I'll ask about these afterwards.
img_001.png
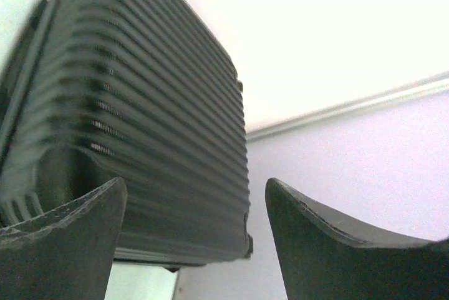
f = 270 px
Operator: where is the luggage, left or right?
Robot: Left
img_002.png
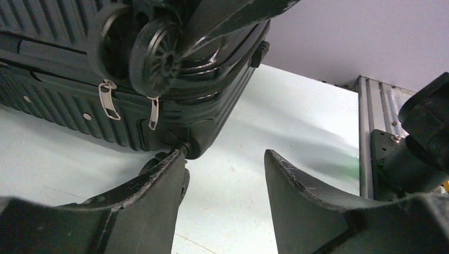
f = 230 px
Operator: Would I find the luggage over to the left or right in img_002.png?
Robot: Left
